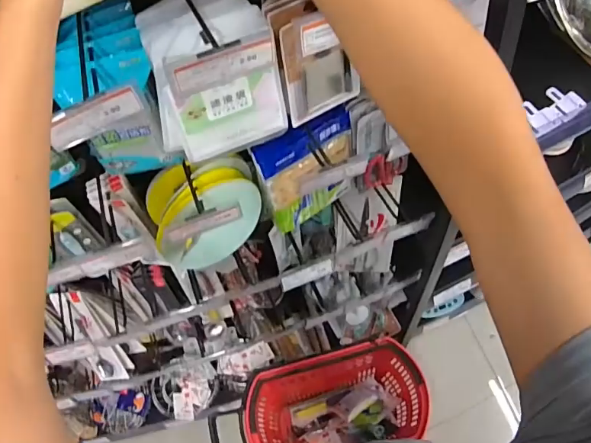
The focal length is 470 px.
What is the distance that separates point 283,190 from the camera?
0.698 m

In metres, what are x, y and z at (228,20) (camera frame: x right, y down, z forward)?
(-0.072, -0.221, 0.479)

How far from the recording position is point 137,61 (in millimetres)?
467

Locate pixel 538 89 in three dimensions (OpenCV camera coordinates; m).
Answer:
(0.457, -0.224, 0.758)

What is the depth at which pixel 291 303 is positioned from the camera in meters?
1.448

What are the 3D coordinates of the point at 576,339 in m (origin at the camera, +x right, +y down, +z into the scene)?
(0.150, 0.068, 0.213)

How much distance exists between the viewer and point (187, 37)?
0.461 metres

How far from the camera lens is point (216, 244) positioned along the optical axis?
2.411ft

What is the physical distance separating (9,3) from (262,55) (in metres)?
0.244

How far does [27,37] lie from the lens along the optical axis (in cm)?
21.4

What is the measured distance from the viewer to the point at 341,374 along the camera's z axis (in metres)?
1.291

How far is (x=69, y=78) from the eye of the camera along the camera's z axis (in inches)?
19.39

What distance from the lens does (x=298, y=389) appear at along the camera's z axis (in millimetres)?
1352

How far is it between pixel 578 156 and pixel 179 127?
3.092 ft
